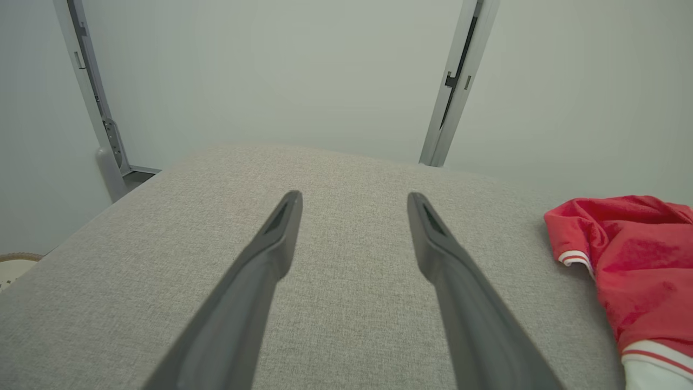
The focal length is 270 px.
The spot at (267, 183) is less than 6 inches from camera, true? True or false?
false
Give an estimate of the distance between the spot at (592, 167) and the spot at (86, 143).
That's roughly 52.7 inches.
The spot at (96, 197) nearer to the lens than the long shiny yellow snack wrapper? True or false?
This image doesn't seem to have a long shiny yellow snack wrapper in it.
